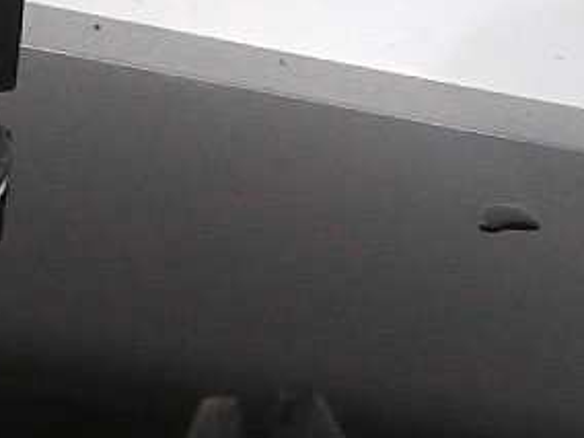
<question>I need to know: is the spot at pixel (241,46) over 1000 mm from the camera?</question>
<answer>No</answer>
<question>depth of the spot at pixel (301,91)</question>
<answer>Approx. 50.3 cm</answer>
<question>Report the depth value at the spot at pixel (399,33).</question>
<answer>Approx. 56.2 cm</answer>
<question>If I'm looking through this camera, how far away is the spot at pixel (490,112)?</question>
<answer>Approx. 54.0 cm</answer>
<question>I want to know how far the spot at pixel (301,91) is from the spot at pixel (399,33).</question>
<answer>Approx. 9.0 cm</answer>
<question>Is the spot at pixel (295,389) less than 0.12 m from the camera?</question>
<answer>No</answer>
